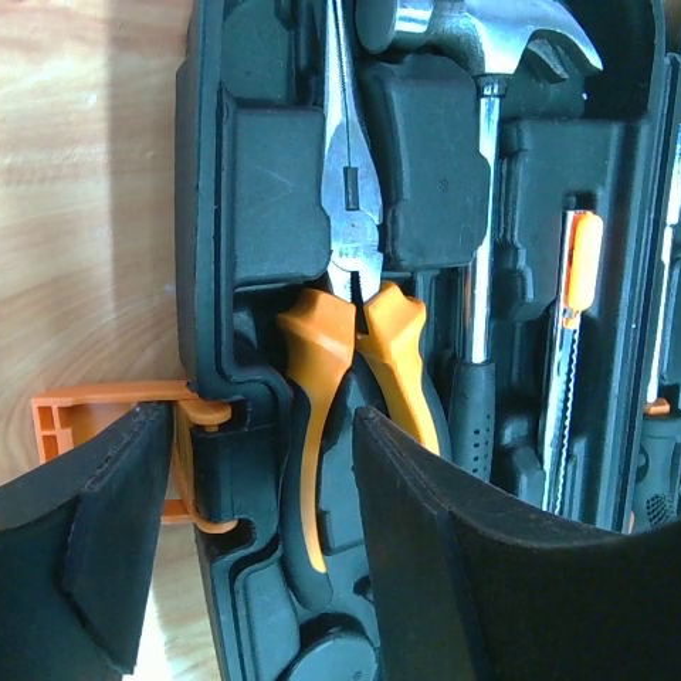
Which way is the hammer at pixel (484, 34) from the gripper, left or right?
Right, I think.
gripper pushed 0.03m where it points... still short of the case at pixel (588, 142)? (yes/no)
yes
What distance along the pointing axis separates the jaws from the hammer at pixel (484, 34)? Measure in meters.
0.063m from the fingertips.
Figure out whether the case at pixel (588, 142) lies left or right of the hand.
The answer is right.
